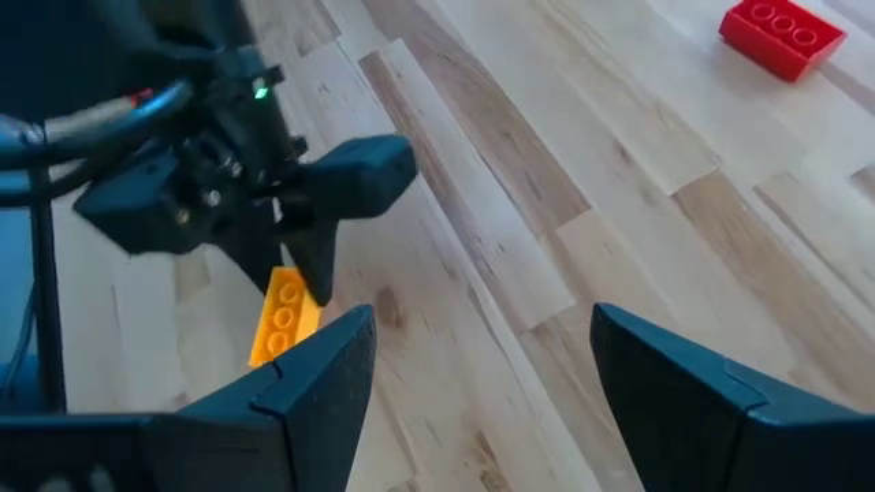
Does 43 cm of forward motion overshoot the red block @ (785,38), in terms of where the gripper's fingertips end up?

Yep.

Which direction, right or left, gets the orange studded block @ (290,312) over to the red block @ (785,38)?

Right.

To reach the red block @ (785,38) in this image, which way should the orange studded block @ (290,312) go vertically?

Up.

